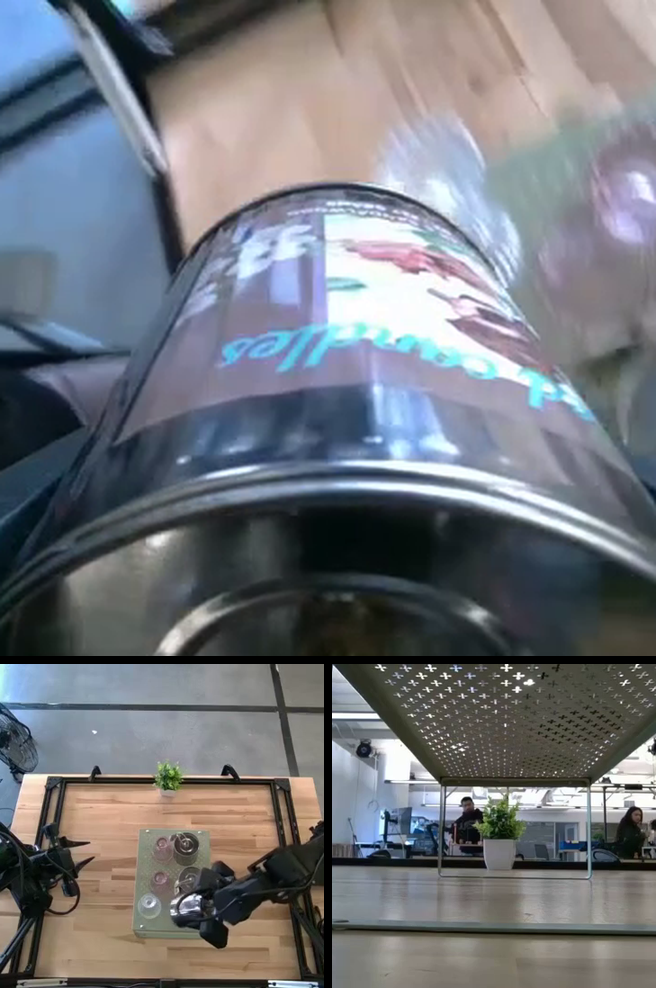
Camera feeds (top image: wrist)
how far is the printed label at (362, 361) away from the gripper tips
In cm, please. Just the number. 4.1
